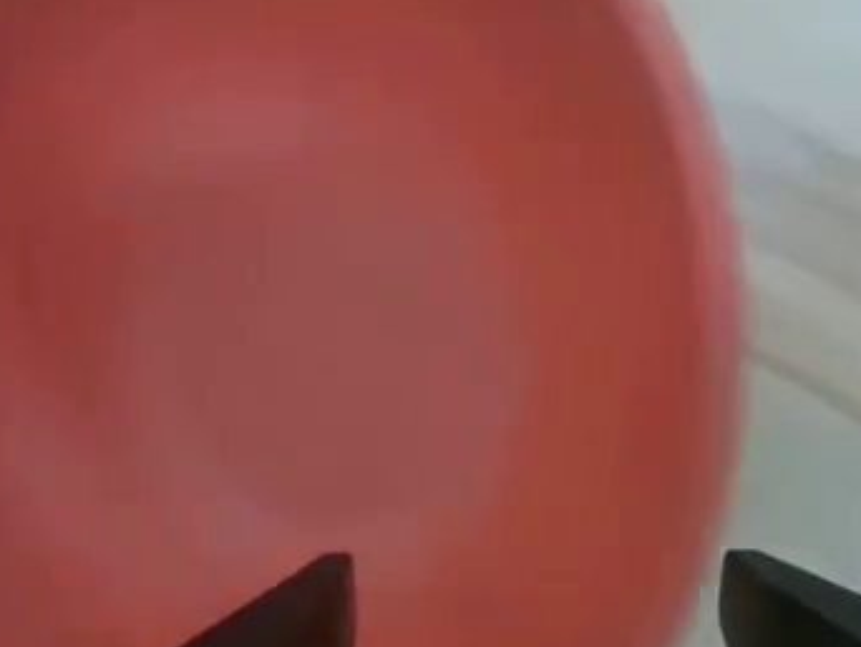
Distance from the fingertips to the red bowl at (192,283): 9.5 cm.
